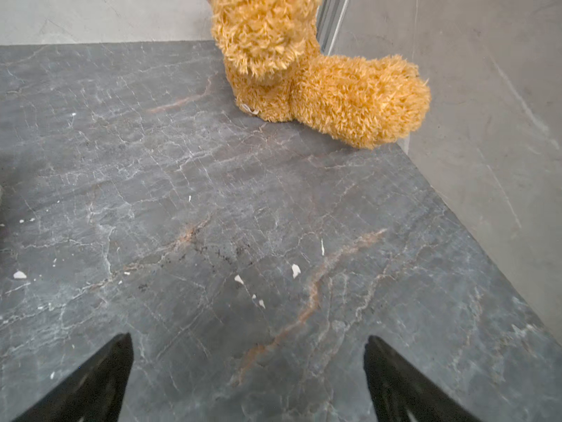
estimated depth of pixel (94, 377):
6.4 centimetres.
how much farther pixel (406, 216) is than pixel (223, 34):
10.6 centimetres.
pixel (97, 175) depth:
20.6 centimetres.
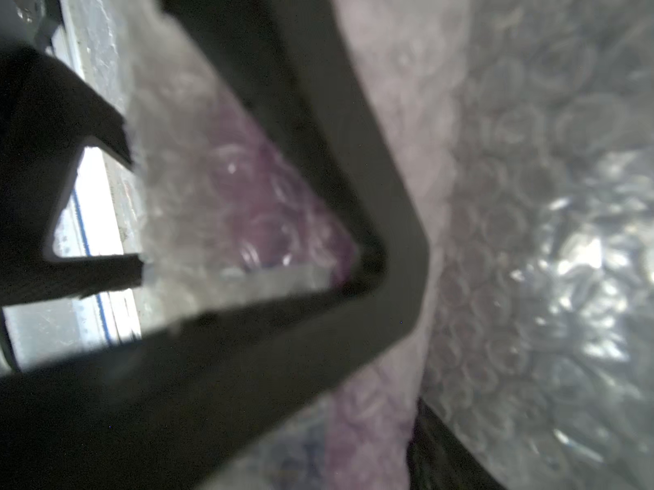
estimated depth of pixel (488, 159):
7.2 centimetres.
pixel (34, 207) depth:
8.3 centimetres.
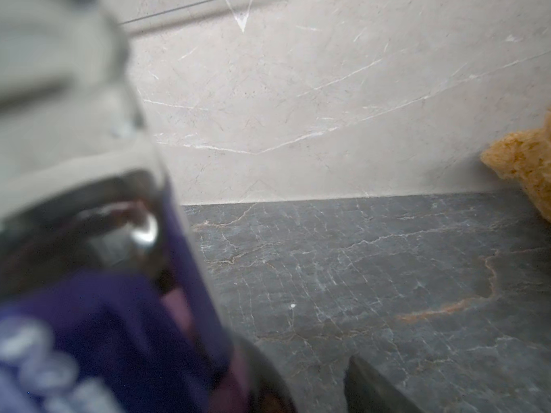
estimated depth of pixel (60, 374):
15.1 centimetres.
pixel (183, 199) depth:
40.3 centimetres.
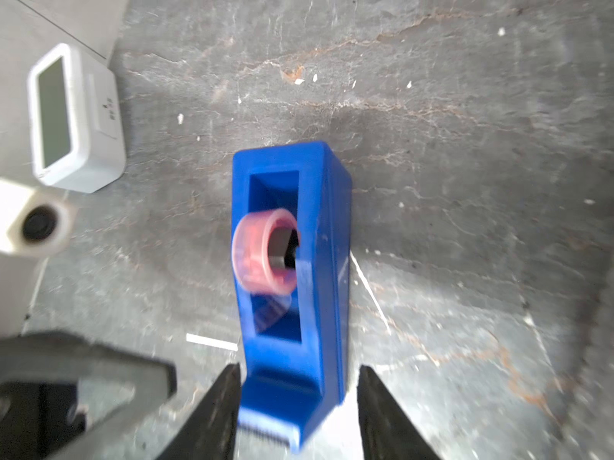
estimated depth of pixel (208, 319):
22.4 centimetres.
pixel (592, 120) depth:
14.6 centimetres.
